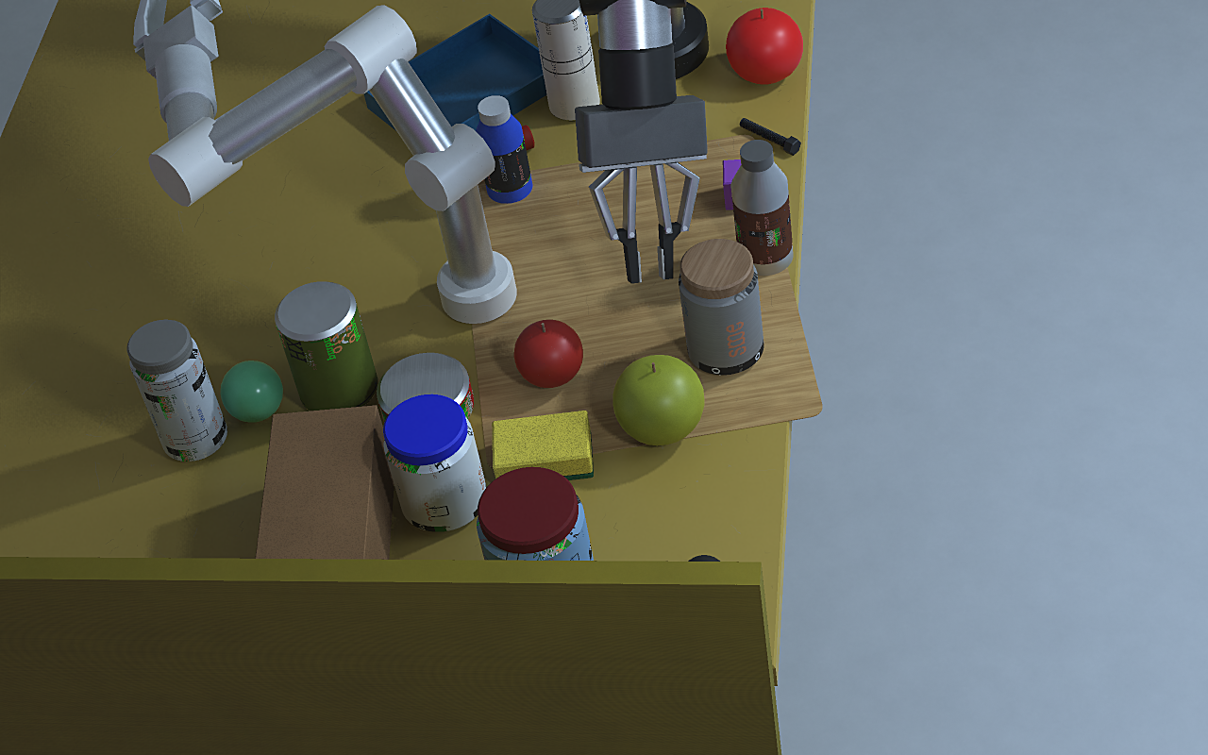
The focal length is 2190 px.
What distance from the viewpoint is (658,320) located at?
2048 millimetres

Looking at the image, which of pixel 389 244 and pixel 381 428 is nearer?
pixel 381 428

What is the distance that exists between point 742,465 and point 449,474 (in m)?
0.260

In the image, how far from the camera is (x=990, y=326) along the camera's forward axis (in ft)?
9.442

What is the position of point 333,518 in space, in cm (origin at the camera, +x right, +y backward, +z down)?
(-22.4, -181.6, 11.7)

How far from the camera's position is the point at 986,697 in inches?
98.08

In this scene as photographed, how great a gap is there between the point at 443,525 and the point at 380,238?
1.291 feet

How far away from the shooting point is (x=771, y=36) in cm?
220.6

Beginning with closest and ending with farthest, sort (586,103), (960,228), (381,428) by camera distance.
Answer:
(381,428) < (586,103) < (960,228)

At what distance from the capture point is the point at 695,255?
1937mm

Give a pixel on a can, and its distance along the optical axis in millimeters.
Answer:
(565,57), 2189 millimeters

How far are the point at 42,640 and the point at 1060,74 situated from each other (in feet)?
6.573

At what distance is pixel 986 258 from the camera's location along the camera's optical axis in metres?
2.963

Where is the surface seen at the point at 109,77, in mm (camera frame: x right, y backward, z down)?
(-541, -2397, -328)

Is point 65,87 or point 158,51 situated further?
point 65,87

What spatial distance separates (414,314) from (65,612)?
1.886 feet

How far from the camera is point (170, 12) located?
246.5 cm

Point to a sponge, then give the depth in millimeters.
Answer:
(545, 444), 1919 millimeters

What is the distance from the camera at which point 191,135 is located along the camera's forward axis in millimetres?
1910
